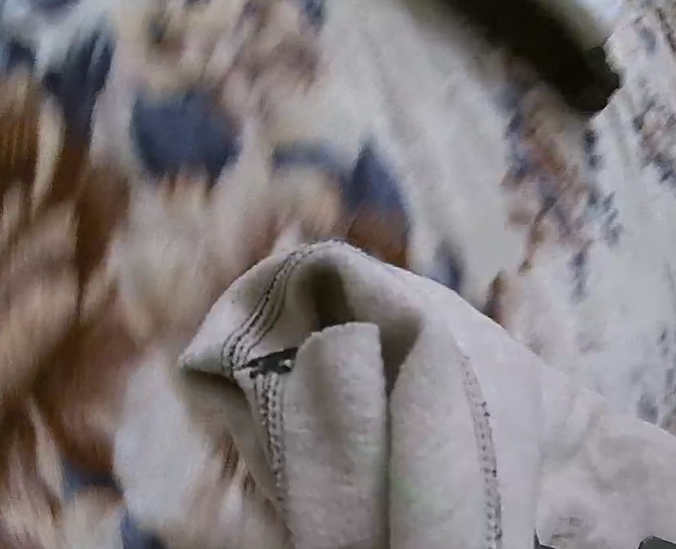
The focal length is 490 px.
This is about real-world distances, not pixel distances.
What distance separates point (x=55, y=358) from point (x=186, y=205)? Straight line: 7.8cm.
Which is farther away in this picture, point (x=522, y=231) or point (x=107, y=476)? I think point (x=522, y=231).
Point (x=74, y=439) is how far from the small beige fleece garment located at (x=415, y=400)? Approximately 13.3cm.
